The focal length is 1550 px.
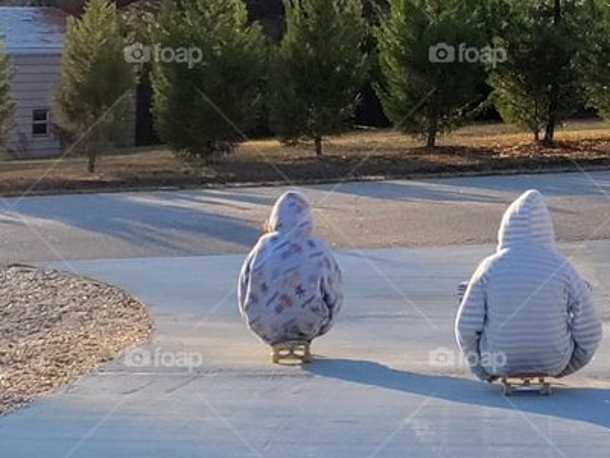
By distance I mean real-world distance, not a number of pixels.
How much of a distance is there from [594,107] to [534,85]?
1.04m

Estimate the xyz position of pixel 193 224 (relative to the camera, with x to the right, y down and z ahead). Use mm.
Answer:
(-1288, -53, 18240)

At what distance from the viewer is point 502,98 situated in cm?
2333

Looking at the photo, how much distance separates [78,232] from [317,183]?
422 centimetres

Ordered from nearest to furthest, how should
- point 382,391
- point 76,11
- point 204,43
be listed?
point 382,391 < point 204,43 < point 76,11

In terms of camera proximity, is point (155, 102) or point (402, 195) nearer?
point (402, 195)

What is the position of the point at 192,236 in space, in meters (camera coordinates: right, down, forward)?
(-1.24, 0.08, 17.37)

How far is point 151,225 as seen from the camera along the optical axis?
18.4 metres

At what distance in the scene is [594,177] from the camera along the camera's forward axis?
66.2ft

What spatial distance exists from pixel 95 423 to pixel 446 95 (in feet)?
51.3

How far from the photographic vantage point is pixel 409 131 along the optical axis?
2400cm

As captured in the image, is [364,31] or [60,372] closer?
[60,372]

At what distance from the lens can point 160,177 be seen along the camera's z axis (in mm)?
23208

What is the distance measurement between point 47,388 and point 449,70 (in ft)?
46.8

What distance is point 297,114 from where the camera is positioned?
77.6ft

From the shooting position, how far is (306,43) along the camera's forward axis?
23607 millimetres

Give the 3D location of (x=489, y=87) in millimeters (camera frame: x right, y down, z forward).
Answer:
(2986, -2301, 25029)

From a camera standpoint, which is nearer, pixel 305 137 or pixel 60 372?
pixel 60 372

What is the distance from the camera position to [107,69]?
2442 centimetres

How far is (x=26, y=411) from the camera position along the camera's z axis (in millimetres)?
8787

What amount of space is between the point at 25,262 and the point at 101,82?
8372mm

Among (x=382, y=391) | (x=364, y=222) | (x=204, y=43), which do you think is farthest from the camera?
(x=204, y=43)

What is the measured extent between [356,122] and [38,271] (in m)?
19.7
